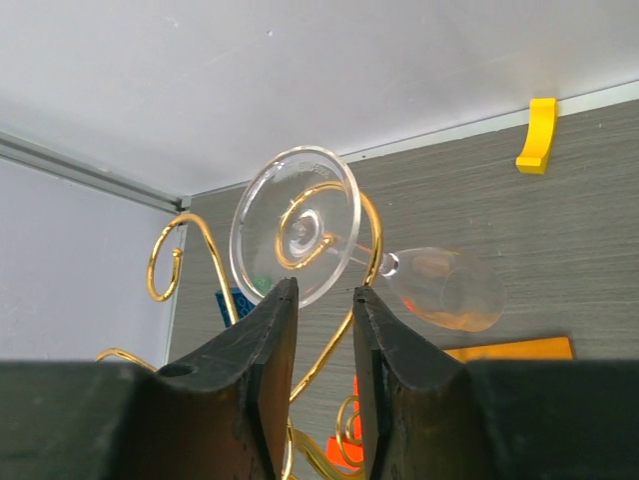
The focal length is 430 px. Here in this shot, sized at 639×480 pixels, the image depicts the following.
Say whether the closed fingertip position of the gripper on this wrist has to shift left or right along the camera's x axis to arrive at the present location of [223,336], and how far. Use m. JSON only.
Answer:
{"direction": "left", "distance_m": 0.022}

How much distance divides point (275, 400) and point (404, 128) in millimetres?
506

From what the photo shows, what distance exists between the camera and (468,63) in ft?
1.404

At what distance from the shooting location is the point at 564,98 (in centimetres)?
45.7

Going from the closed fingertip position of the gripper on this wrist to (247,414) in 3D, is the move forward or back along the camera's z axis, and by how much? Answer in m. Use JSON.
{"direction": "back", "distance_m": 0.084}

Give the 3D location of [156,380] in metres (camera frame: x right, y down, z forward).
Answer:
(-0.015, 0.013, 0.040)

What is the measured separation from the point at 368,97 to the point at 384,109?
3.2 centimetres

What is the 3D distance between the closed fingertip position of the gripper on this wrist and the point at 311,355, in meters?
0.448

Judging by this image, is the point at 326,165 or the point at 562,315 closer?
the point at 326,165

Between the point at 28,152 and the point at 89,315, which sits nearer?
the point at 28,152

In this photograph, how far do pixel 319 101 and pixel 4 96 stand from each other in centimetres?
39.1

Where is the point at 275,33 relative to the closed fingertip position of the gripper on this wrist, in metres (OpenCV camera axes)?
(-0.043, -0.213, 0.260)

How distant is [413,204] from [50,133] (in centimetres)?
52.6

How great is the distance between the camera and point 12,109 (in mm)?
570

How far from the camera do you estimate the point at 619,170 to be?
0.410m

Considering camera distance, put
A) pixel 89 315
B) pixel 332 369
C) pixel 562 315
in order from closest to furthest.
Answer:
pixel 562 315 → pixel 332 369 → pixel 89 315

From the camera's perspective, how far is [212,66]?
461 millimetres

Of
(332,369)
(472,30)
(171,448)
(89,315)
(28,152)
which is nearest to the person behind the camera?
(171,448)

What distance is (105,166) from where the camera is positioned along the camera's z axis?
73.6 cm

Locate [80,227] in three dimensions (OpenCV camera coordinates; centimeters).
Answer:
(-40.7, -2.1, 74.2)

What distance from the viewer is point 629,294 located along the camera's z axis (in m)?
0.382

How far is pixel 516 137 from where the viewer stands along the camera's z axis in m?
0.479

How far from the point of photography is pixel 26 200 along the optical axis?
0.680 meters

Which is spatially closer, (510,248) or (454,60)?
(454,60)

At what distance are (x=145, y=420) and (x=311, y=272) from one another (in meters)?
0.136

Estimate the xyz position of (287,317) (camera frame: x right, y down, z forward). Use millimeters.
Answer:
(-9, 21, 118)

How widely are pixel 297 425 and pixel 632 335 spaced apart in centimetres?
39.5
